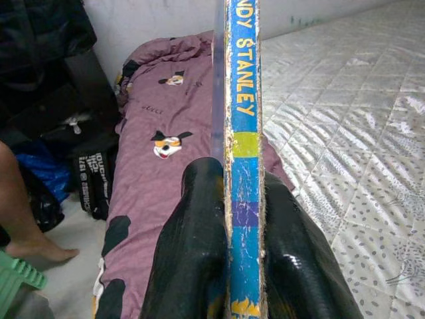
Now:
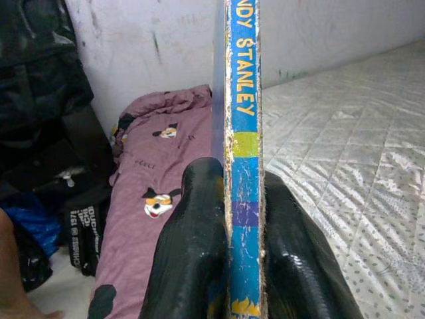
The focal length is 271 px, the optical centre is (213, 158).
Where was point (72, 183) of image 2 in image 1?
[78, 129]
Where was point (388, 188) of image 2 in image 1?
[400, 130]
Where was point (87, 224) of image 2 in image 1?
[95, 170]
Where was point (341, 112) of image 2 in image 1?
[356, 59]
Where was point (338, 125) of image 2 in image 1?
[352, 71]
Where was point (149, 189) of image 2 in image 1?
[157, 132]
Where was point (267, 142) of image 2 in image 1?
[278, 89]
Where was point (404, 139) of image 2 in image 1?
[421, 84]
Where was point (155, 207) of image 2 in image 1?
[164, 148]
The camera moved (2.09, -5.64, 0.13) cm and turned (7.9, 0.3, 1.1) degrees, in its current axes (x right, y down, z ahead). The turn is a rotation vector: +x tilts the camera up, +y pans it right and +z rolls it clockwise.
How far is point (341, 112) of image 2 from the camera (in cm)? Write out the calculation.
Same point in image 1: (356, 59)
Lens distortion: small
Without the rotation = (356, 59) rotated by (-7.9, -0.3, -1.1) degrees = (347, 97)
Shift in y = 97 − 112 = -15 px
Pixels from centre = 97 − 158 = -61 px
Depth = (focal length × move down − pixels from centre × move ahead) / shift = (271 × (-5.64) − (-61) × 0.13) / (-15) = (-1528.44 − (-7.93)) / (-15) = -1520.51 / (-15) = 101.4 cm
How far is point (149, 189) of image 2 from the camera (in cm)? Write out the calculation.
Same point in image 1: (157, 132)
Lens distortion: small
Without the rotation = (157, 132) rotated by (-7.9, -0.3, -1.1) degrees = (156, 171)
Shift in y = 171 − 189 = -18 px
Pixels from centre = 171 − 158 = 13 px
Depth = (focal length × move down − pixels from centre × move ahead) / shift = (271 × (-5.64) − 13 × 0.13) / (-18) = (-1528.44 − 1.69) / (-18) = -1530.13 / (-18) = 85.0 cm
